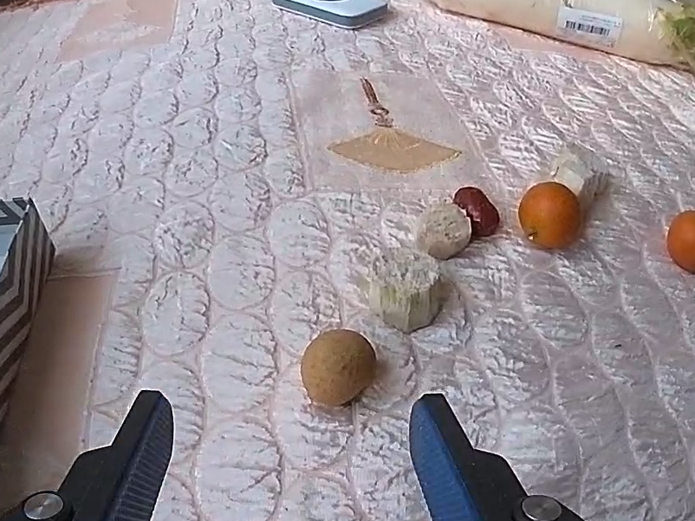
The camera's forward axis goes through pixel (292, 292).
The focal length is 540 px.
Estimate where the wrapped white radish is relative to the camera in 3D, returning x, y, z in mm with axes x right, y down, z forward.
[234, -228, 364]
Where would the brown longan be in the camera's coordinate system (x right, y down, z forward)? Give x, y, z in mm.
[17, 30, 181]
